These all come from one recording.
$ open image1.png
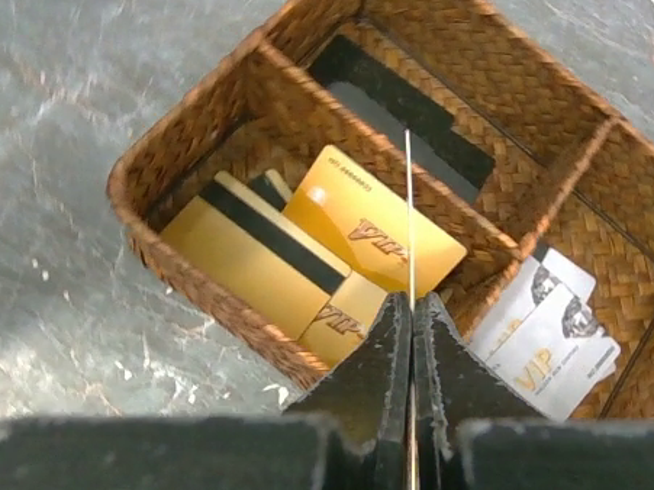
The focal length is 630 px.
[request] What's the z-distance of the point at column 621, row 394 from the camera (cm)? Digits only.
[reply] 33.2
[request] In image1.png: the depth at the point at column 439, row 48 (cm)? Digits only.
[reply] 34.9
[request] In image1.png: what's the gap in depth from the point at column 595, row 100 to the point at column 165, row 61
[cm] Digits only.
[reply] 5.5
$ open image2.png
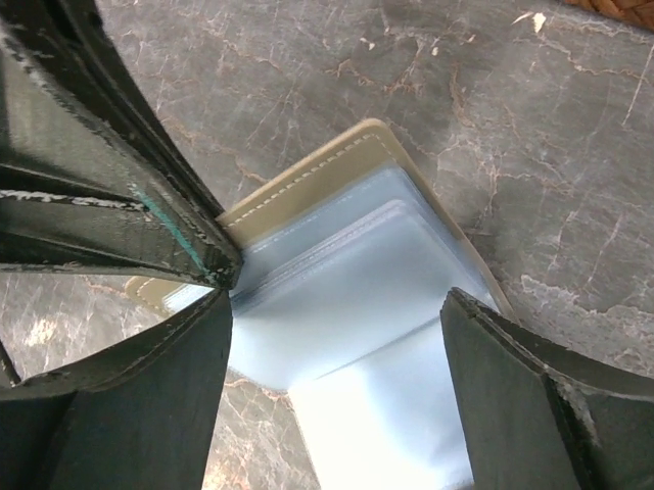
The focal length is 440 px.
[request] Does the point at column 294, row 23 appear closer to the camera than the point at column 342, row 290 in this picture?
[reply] no
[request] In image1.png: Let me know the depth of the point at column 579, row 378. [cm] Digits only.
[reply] 33.2
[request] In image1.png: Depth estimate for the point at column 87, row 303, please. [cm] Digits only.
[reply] 31.5
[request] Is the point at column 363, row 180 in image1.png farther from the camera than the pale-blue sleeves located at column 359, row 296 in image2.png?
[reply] yes
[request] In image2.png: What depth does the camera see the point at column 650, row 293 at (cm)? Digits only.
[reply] 14.7
